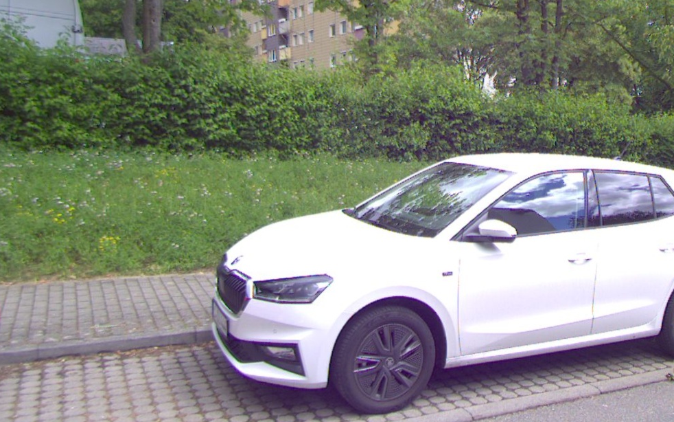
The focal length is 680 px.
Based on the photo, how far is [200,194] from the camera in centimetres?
844

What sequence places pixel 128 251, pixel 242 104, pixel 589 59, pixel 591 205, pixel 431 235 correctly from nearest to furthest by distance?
1. pixel 431 235
2. pixel 591 205
3. pixel 128 251
4. pixel 242 104
5. pixel 589 59

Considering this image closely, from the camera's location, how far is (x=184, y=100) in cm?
1034

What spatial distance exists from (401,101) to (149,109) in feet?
13.7

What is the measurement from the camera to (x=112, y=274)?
6.88 m

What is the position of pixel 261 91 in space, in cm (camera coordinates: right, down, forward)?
(-113, -180, 1090)

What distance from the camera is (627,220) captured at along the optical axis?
181 inches

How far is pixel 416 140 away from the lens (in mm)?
11865

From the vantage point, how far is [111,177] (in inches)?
342

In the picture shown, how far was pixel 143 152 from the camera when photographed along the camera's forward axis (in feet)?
30.7

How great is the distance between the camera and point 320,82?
11.3 metres

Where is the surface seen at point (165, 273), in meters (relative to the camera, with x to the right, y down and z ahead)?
(-1.60, 0.56, 6.98)

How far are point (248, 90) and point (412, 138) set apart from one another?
9.70 feet

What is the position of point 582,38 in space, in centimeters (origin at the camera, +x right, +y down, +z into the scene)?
(807, -546, 2109)

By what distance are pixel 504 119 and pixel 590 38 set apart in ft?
32.6

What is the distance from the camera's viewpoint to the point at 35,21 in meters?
10.8

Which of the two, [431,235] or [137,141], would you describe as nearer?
[431,235]

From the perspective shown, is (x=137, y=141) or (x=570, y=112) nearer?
(x=137, y=141)

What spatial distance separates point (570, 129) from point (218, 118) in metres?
7.37

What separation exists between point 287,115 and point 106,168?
123 inches

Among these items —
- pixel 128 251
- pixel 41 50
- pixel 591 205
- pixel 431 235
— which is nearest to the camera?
pixel 431 235

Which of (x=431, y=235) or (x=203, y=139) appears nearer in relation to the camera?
(x=431, y=235)

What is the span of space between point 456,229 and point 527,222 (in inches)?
19.8
